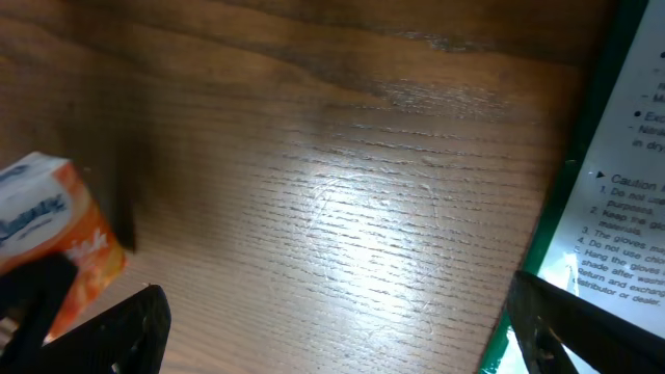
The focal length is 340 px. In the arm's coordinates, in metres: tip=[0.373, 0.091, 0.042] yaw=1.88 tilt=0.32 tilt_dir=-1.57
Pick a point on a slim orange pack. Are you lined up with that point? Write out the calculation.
Slim orange pack: at (52, 219)
Where the gripper would land: (367, 229)
Error right in the picture ≈ -0.130 m
Error up in the picture ≈ 0.002 m
Picture right, in the arm's axes = (cos(yaw), sin(yaw)) = (cos(1.88), sin(1.88)) = (-0.304, 0.953)
Picture up, in the arm's axes = (-sin(yaw), cos(yaw)) = (-0.953, -0.304)
Move = error right × picture right + error up × picture up = -0.130 × (-0.304, 0.953) + 0.002 × (-0.953, -0.304) = (0.038, -0.124) m
Target = tip + move = (0.373, 0.091) + (0.038, -0.124) = (0.411, -0.033) m
Distance to move = √(0.038² + (-0.124)²) = 0.130 m
Lined up (within 0.02 m)? 0.130 ≥ 0.02, so no
